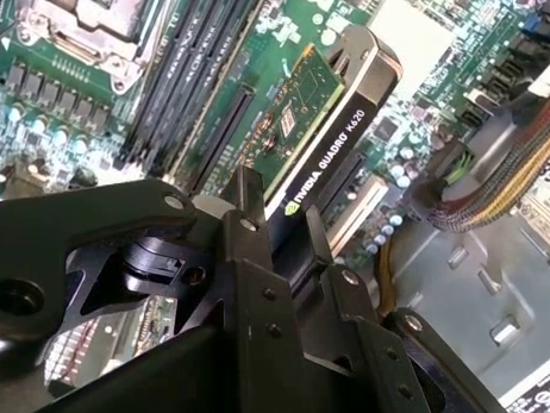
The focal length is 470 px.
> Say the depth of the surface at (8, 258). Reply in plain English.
In this image, the depth of the surface at (8, 258) is roughly 68 mm.
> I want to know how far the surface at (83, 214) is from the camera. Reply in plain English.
Seen from the camera, the surface at (83, 214) lies at a depth of 88 mm.
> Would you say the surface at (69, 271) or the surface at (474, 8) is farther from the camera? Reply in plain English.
Of the surface at (69, 271) and the surface at (474, 8), the more distant from the viewpoint is the surface at (474, 8).
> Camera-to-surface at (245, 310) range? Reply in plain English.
In camera coordinates, the surface at (245, 310) has a depth of 82 mm.
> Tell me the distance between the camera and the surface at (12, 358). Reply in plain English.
From the lens, the surface at (12, 358) is about 61 mm away.
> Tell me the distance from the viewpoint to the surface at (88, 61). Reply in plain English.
The camera sees the surface at (88, 61) at a depth of 263 mm.
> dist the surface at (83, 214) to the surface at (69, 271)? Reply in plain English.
Going straight from the surface at (83, 214) to the surface at (69, 271) covers 12 mm.
